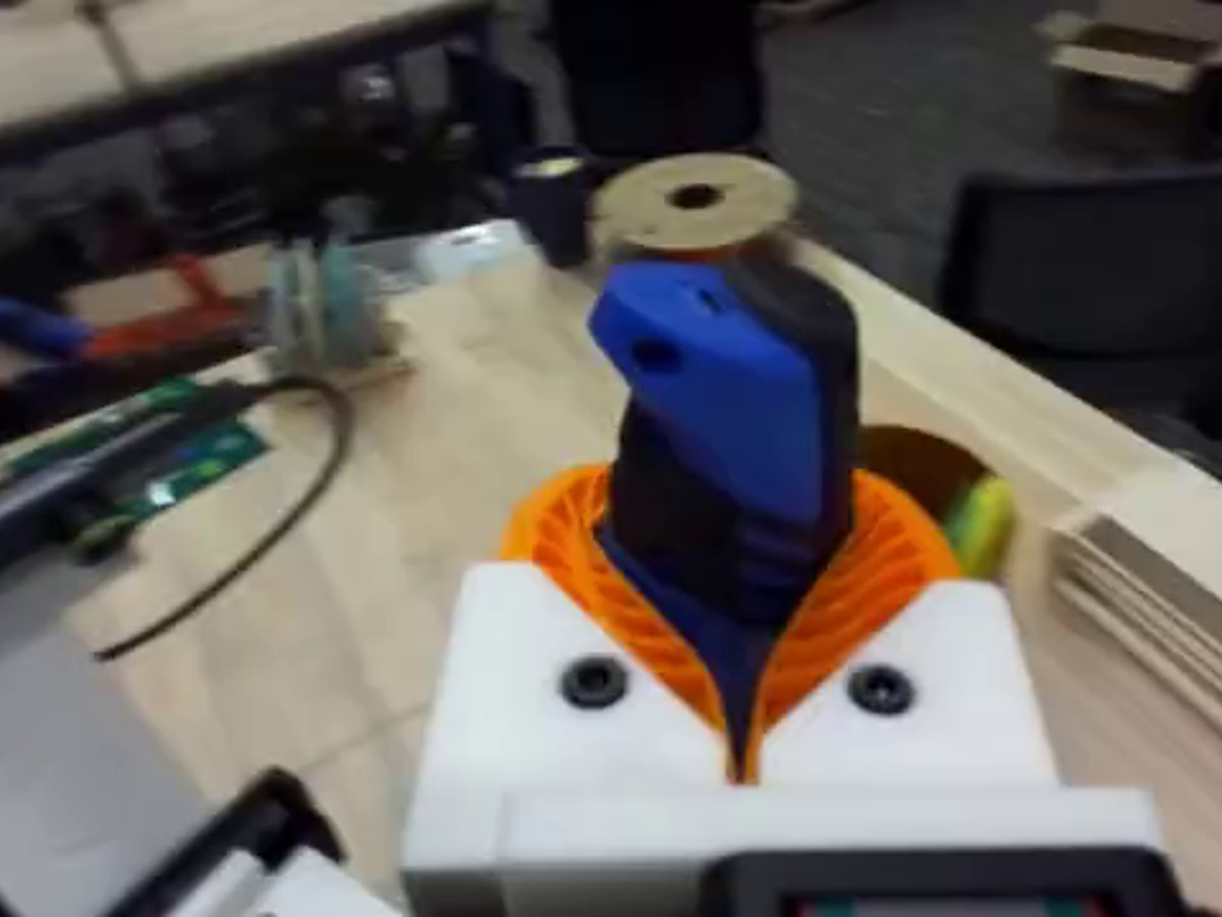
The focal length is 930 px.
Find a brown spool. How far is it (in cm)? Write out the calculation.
Position in the image: (696, 205)
Opposite edges: (596, 207), (793, 207)
Apparent span = 793 - 596 = 197 px
Physical span: about 21.4 cm
Distance = focal length * physical span / apparent span = 930 * 21.4 / 197 = 101.0 cm
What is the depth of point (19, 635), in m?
0.27
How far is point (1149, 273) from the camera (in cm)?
109.7
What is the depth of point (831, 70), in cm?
393.9
